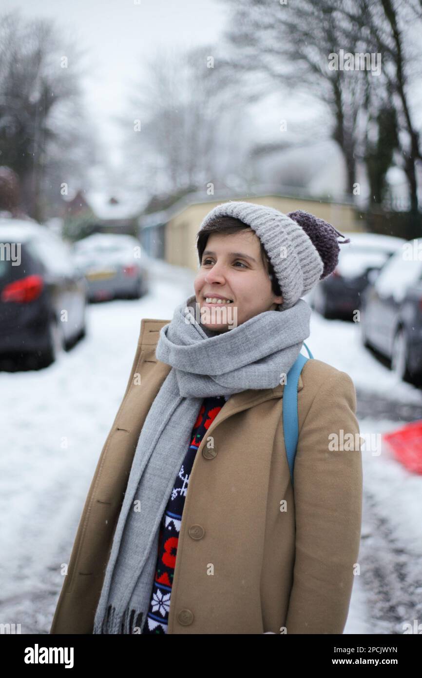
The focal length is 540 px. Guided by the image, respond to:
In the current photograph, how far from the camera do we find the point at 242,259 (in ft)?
4.64

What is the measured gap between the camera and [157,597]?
1417 mm

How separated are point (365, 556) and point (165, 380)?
1.79 metres

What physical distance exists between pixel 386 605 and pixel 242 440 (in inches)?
59.8

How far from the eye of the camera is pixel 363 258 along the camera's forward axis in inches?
334

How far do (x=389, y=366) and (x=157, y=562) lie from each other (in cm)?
545

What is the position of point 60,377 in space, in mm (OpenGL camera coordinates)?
(-1608, -408, -5738)

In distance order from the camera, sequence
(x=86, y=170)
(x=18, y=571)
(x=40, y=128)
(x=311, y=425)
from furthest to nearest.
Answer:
(x=86, y=170) > (x=40, y=128) > (x=18, y=571) > (x=311, y=425)

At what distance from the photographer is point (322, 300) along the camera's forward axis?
26.8ft

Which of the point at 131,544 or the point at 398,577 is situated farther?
the point at 398,577

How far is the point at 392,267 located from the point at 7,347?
14.4 ft

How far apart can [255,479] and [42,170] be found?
363 inches

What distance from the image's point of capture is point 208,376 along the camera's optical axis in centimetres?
140

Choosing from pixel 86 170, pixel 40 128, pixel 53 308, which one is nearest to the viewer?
pixel 53 308

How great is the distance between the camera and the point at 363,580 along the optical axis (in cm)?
255

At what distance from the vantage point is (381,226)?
26.6 ft

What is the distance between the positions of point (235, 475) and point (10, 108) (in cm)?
585

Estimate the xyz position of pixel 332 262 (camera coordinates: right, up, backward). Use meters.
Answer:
(0.37, 0.24, -1.66)

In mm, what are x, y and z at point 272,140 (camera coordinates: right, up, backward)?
(941, 3030, -8211)

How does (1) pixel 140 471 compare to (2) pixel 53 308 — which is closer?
(1) pixel 140 471

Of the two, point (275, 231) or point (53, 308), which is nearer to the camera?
point (275, 231)

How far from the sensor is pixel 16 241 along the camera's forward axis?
18.4 ft

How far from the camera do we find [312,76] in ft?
15.3
